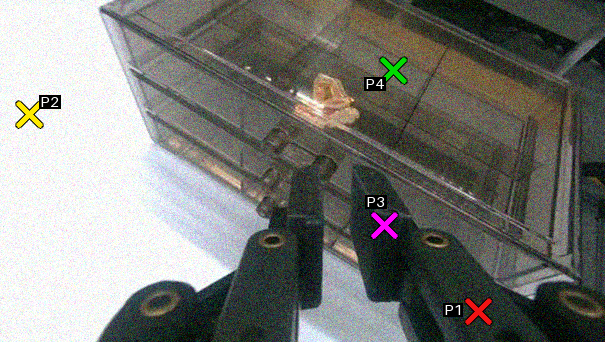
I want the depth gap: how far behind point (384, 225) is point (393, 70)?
160 mm
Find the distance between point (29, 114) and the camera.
225 mm
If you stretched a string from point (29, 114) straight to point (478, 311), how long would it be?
295 mm
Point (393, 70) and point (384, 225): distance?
190 mm
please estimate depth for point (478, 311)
51 mm
